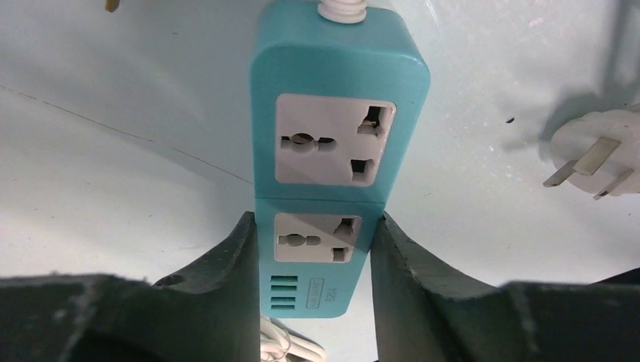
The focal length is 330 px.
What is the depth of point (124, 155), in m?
0.14
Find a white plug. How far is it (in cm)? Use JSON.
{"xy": [594, 142], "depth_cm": 12.7}
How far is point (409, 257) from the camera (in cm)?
9.2
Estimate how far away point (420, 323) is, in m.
0.07
